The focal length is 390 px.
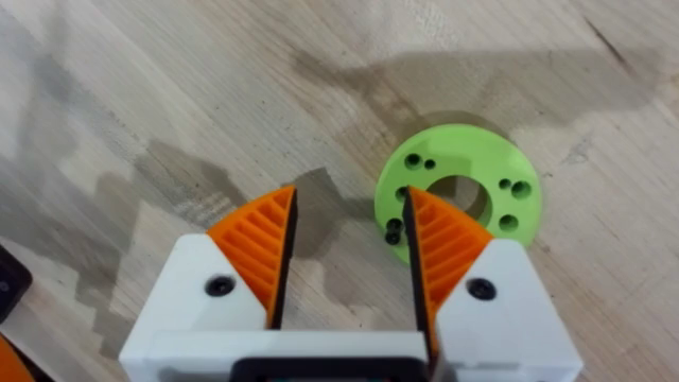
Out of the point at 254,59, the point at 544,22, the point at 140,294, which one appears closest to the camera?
the point at 544,22

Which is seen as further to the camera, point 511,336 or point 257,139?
point 257,139

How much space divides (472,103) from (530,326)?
0.142 m

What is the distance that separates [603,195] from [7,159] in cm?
38.8

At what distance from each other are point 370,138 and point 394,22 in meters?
0.065

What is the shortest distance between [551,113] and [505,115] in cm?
2.4

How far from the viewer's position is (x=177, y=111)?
244 millimetres

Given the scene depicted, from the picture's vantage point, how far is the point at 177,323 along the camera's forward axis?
0.340 feet

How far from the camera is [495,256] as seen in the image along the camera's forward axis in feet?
0.410

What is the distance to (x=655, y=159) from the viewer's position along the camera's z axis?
0.687 feet

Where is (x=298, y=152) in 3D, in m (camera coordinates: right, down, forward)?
(-0.028, -0.020, 0.238)

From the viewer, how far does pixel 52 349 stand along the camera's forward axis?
0.313 meters

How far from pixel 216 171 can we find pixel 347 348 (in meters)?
0.184

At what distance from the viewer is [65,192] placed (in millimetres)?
272

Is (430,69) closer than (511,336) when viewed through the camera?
No

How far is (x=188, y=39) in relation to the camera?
23.2 centimetres

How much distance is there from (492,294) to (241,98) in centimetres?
18.3

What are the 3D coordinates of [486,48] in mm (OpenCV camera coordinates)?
(77, -74, 209)

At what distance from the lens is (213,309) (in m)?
0.108

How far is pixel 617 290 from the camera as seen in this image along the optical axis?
0.754 ft

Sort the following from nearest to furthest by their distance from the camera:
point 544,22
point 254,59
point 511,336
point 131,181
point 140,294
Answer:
point 511,336 < point 544,22 < point 254,59 < point 131,181 < point 140,294

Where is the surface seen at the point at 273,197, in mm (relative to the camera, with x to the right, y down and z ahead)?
(-30, 5, 163)
